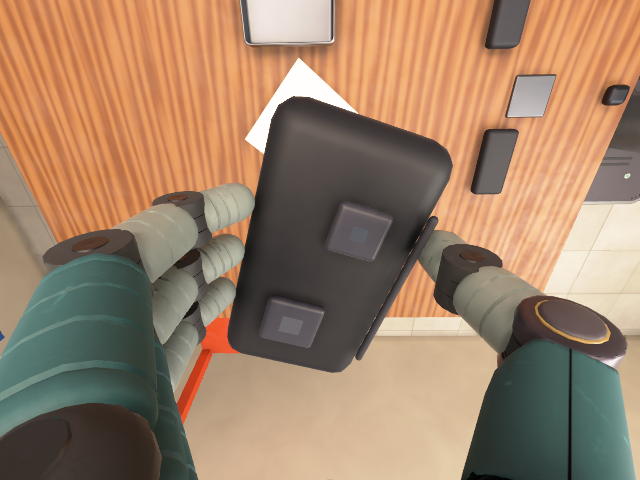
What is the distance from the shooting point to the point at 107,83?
20.87 inches

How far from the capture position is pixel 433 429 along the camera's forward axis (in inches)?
54.24

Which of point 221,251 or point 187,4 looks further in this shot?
point 187,4

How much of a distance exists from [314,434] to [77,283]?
1583 mm

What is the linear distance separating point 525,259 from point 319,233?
2.365 ft

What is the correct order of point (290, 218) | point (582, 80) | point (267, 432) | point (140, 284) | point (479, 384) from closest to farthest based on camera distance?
1. point (140, 284)
2. point (290, 218)
3. point (582, 80)
4. point (267, 432)
5. point (479, 384)

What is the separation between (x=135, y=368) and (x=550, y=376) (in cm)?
12.0

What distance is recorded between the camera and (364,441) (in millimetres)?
1336

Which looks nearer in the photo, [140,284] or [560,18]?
[140,284]

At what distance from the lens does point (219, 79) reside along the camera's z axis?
20.67 inches

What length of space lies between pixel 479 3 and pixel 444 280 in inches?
21.64

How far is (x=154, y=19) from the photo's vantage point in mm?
484

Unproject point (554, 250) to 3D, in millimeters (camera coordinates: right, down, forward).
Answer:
(568, 25, 687)

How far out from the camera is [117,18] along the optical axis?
0.484 metres

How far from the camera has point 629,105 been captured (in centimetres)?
89.2

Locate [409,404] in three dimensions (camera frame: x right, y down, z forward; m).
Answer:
(0.470, 0.863, 1.488)

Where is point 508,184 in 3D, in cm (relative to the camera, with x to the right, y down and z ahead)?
(40.6, -12.0, 61.1)

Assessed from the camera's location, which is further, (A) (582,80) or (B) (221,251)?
(A) (582,80)

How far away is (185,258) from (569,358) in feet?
0.597

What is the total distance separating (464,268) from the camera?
15.0 cm

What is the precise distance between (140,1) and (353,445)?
5.455 ft

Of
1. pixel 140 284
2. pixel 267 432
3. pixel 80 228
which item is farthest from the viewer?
pixel 267 432

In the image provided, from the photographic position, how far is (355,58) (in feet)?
1.663
